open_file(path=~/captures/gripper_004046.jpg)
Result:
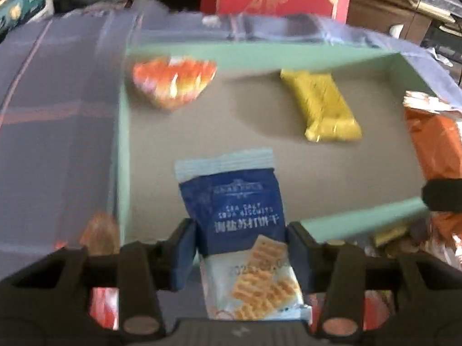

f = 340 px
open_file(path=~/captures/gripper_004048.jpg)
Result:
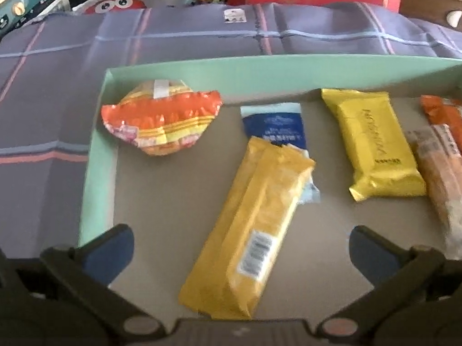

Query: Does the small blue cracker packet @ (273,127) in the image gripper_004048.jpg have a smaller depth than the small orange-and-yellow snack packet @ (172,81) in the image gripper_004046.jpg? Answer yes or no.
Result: yes
